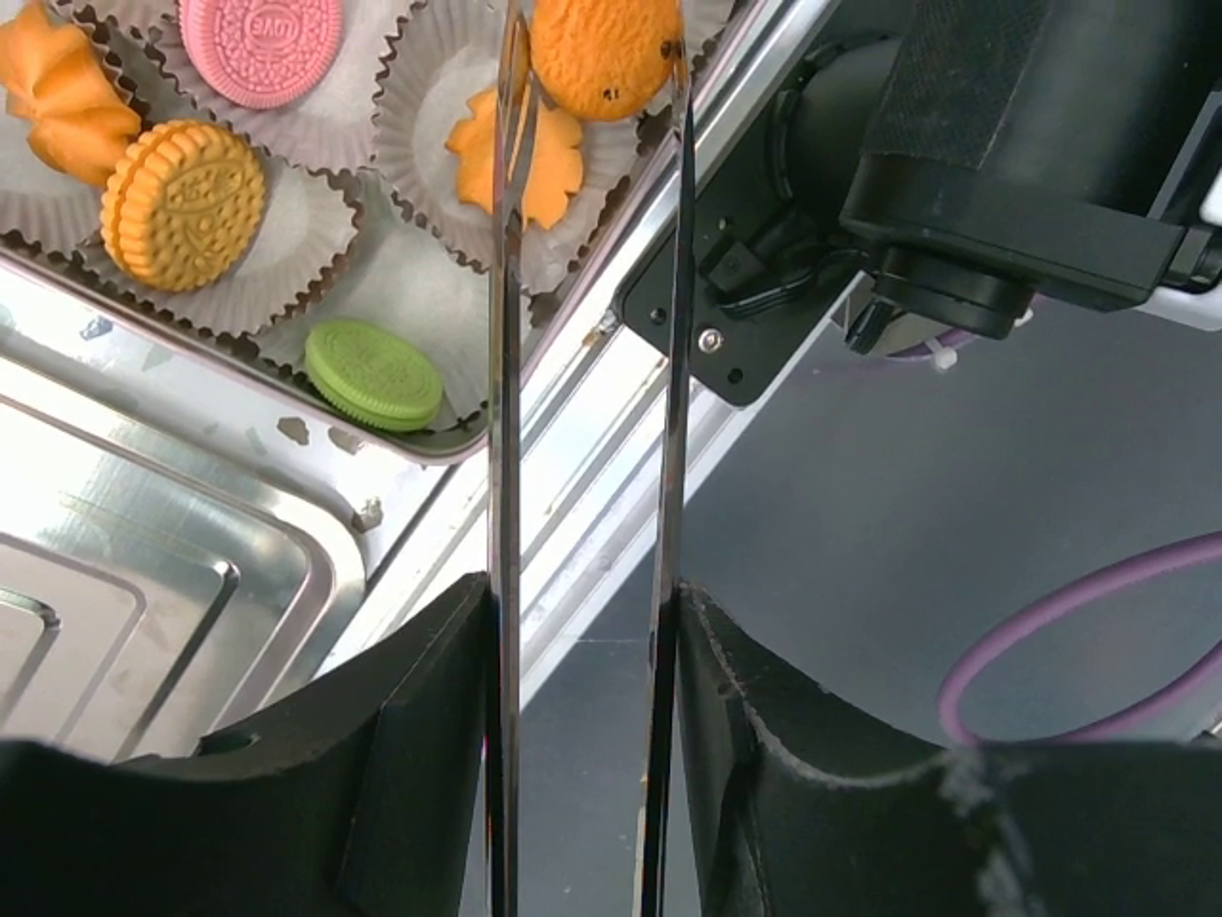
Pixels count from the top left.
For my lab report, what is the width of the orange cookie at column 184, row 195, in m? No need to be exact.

0.04 m

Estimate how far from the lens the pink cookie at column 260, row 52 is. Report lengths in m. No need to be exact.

0.19 m

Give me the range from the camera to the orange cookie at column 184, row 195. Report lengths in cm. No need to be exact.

19 cm

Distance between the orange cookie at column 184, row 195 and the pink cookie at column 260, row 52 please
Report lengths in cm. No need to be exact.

4 cm

